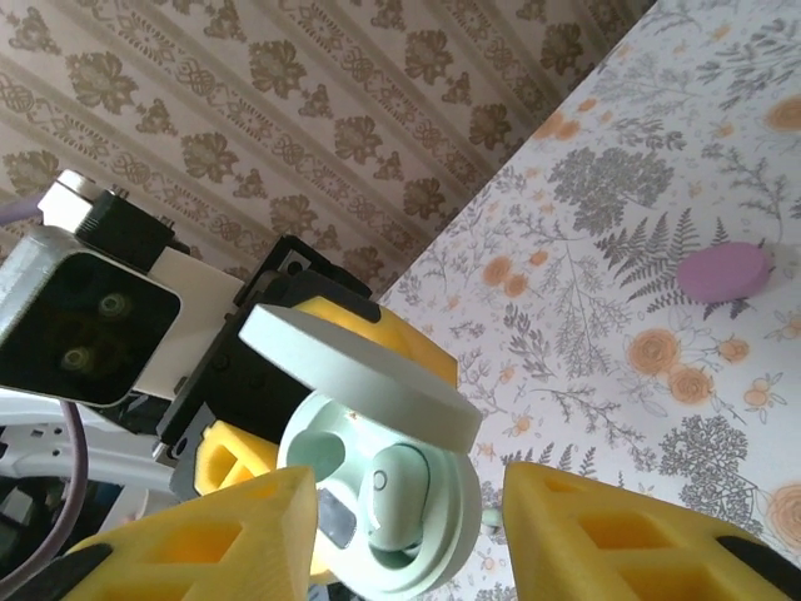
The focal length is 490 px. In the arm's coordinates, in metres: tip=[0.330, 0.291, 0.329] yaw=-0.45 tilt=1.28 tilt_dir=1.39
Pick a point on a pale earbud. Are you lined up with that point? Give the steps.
Pale earbud: at (393, 493)
Spot straight below the gripper: (445, 501)
Offset right in the image ≈ -0.009 m
Offset up in the image ≈ 0.002 m
Image right, in the arm's axes = (cos(yaw), sin(yaw)) = (cos(-0.45), sin(-0.45)) = (0.900, -0.435)
Image up, in the arm's axes = (-sin(yaw), cos(yaw)) = (0.435, 0.900)
Move = offset right * image right + offset up * image up = -0.009 * (0.900, -0.435) + 0.002 * (0.435, 0.900) = (-0.007, 0.006) m
Goal = tip + move = (0.330, 0.291) + (-0.007, 0.006) = (0.323, 0.297) m
Distance to move = sqrt((-0.007)^2 + 0.006^2) = 0.009 m
Lined up (within 0.02 m)? 0.009 < 0.02, so yes
